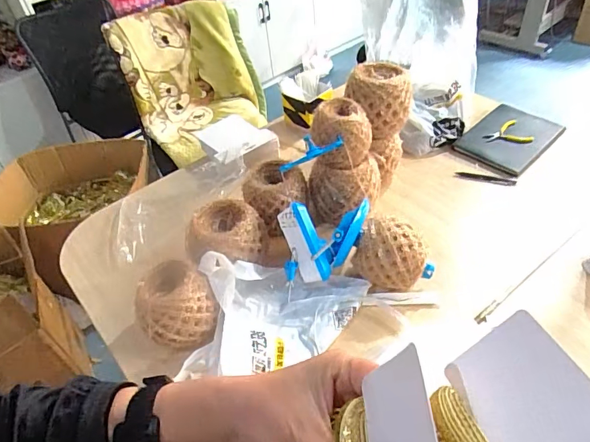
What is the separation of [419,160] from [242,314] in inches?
24.06

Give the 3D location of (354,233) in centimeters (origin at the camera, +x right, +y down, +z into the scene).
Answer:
(11.4, 2.3, 86.1)

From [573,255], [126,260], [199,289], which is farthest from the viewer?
[126,260]

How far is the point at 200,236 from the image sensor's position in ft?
2.808

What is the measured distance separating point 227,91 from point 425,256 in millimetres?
1484

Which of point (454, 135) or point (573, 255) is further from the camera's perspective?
point (454, 135)

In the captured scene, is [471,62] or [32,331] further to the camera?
[471,62]

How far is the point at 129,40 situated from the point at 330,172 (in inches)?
52.55

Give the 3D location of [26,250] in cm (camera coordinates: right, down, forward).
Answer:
(-87.1, 9.5, 149.1)

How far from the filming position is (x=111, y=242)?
1.052 meters

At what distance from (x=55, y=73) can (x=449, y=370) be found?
239.3 centimetres

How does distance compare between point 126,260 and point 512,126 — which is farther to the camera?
point 512,126

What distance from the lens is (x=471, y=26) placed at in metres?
2.269

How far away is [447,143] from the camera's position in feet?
3.839

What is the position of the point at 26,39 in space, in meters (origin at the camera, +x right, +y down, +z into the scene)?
(-1.211, -0.823, 2.074)

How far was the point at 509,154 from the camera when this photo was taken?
1.124 meters

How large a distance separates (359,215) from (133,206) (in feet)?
1.926

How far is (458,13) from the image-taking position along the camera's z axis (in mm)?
2235

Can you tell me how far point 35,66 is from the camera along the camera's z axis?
6.938 feet

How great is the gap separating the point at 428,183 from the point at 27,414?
0.944m

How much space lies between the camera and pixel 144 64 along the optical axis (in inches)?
75.65

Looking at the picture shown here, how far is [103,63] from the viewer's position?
2193 millimetres

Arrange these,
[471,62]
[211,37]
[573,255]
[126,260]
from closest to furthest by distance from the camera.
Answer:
[573,255], [126,260], [211,37], [471,62]
